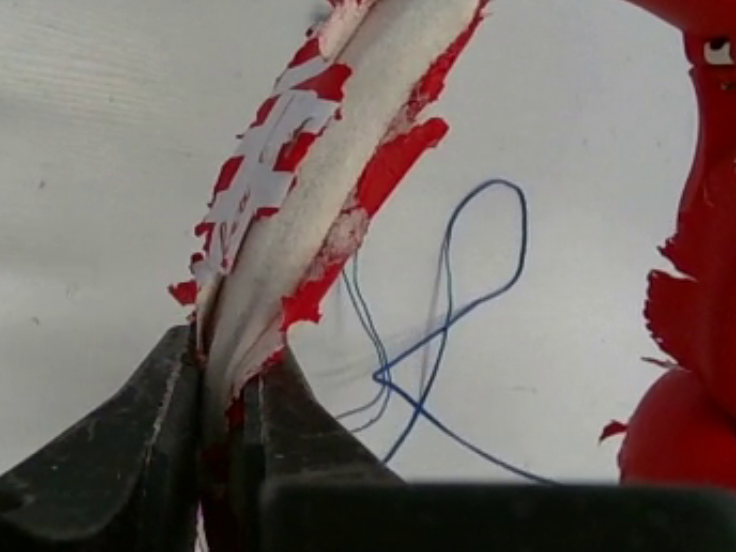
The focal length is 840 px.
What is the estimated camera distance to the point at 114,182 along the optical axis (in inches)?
13.43

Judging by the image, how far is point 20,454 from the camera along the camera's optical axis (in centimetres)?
33.0

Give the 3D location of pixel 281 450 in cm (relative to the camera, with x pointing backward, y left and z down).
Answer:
(-8.9, 0.9, 1.8)

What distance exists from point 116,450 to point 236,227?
0.045 metres

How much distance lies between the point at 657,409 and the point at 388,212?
0.268m

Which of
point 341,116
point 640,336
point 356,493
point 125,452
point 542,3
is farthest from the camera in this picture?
point 640,336

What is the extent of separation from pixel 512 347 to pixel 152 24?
0.966ft

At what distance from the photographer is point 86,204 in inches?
13.16

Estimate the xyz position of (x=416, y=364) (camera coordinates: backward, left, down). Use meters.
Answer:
(-0.473, -0.025, 0.049)

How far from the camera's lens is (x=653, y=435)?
0.187 m

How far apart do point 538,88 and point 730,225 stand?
1.171ft

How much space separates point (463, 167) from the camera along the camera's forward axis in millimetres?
477

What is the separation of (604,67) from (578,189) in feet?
0.258

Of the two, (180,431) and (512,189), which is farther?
(512,189)

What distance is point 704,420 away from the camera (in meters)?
0.181

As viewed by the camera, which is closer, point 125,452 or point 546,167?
point 125,452

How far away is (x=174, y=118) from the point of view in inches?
13.99

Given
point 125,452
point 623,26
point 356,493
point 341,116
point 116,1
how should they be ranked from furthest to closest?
point 623,26 → point 116,1 → point 341,116 → point 125,452 → point 356,493

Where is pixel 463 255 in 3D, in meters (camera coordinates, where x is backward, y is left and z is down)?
(-0.487, -0.052, -0.012)

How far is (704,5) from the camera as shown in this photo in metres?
0.153

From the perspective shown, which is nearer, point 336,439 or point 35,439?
point 336,439

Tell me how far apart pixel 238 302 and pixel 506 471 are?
449mm

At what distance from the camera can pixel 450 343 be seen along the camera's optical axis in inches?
19.28
